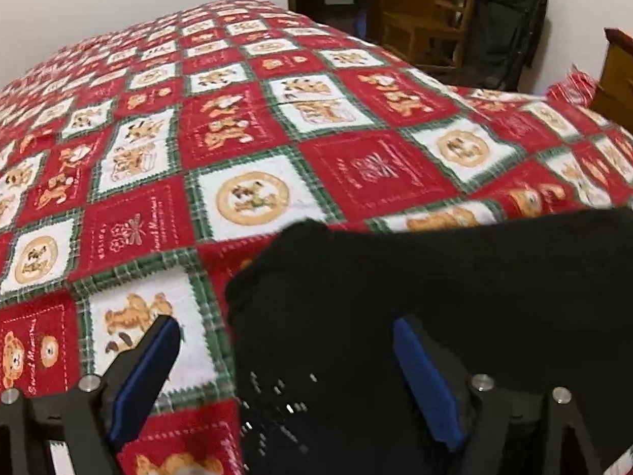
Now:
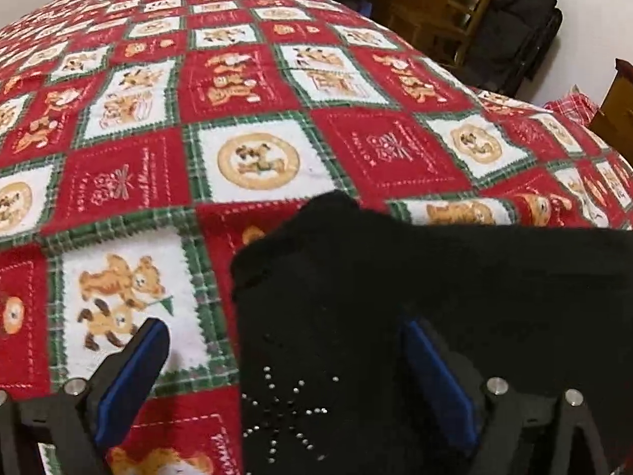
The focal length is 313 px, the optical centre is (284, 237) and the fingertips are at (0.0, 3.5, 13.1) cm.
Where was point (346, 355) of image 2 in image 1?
[329, 361]
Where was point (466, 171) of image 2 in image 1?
[453, 178]
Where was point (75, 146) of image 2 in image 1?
[91, 200]
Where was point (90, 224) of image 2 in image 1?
[110, 269]
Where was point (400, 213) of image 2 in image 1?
[379, 230]
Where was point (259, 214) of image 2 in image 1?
[252, 248]
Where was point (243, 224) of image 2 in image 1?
[239, 258]
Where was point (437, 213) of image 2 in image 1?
[417, 225]
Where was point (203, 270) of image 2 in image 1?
[208, 301]
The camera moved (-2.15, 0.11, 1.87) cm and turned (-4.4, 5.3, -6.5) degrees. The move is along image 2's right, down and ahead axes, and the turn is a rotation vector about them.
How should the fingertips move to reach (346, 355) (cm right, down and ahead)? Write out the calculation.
Same point in image 1: (329, 361)
Lens distortion: small
With the camera's turn undone = (329, 361) rotated by (4.4, -5.3, 6.5) degrees = (287, 336)
Disparity in x = 287 - 346 = -59 px
Pixels from centre = 287 - 284 = 3 px
Depth = (focal length * move right - pixels from centre * move ahead) / disparity = (313 * (-2.15) - 3 * 1.87) / (-59) = (-672.95 - 5.61) / (-59) = -678.56 / (-59) = 11.5 cm
Right of the camera: about 2.5 cm
Down from the camera: about 4.7 cm
From the fingertips = (right, down, depth) - fingertips = (2.5, 4.7, 11.5) - (0.0, 3.5, 13.1) = (2.5, 1.2, -1.6) cm
Between the fingers? maybe
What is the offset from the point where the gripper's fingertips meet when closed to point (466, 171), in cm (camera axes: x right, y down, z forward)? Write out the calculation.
Same point in image 1: (453, 178)
Lens distortion: too large to triangulate
Estimated depth: about 20.3 cm
Right of the camera: about 13.8 cm
Down from the camera: about -4.9 cm
From the fingertips = (right, down, depth) - fingertips = (13.8, -4.9, 20.3) - (0.0, 3.5, 13.1) = (13.8, -8.4, 7.2) cm
Between the fingers? no
